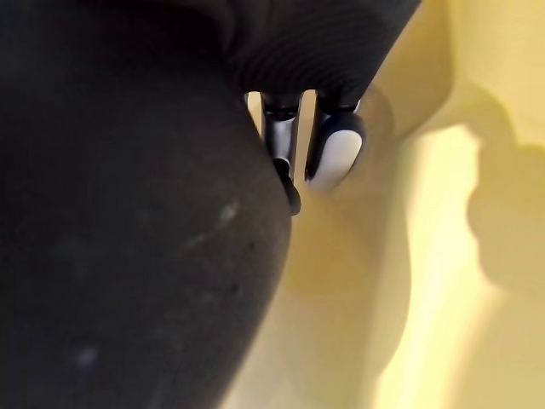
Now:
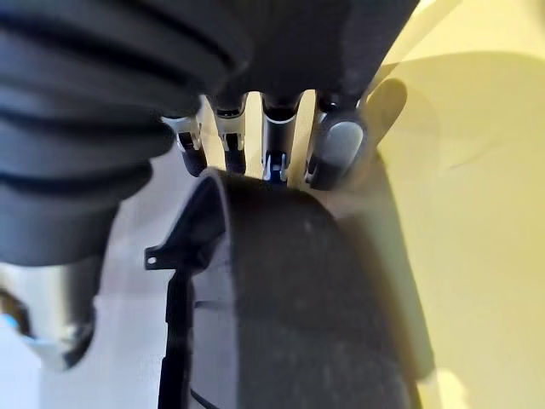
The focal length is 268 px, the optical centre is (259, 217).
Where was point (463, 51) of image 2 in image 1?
out of view
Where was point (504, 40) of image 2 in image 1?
out of view
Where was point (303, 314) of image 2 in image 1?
moved
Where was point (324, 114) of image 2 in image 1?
on the gripper
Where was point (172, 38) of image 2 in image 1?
on the gripper
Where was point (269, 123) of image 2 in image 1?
on the gripper
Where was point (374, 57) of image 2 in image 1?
on the gripper
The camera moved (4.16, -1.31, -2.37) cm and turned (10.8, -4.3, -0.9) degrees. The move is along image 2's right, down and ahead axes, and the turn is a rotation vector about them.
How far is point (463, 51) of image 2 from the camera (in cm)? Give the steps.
In image 1: out of view, so can't triangulate
Depth ≈ 11.3 cm
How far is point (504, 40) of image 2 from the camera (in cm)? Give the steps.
In image 1: out of view, so can't triangulate
Depth ≈ 10.3 cm
